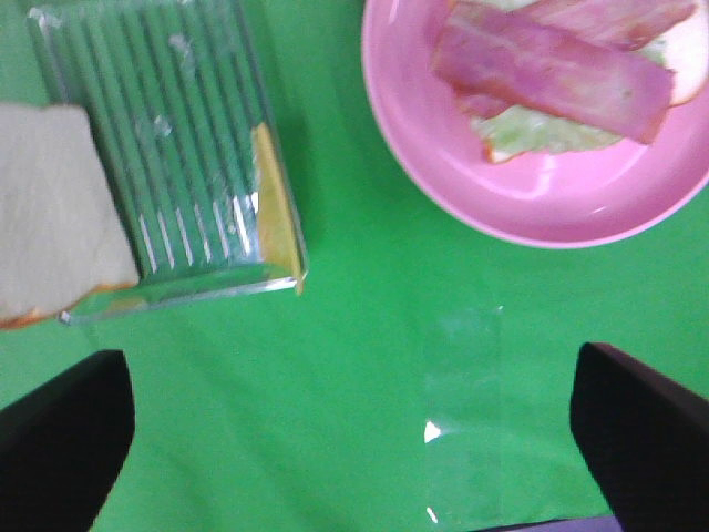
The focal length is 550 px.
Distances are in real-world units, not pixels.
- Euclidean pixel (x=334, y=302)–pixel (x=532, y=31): 7.2 inches
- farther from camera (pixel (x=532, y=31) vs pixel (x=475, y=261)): pixel (x=475, y=261)
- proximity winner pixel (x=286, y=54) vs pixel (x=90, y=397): pixel (x=90, y=397)
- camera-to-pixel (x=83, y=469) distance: 3.9 inches
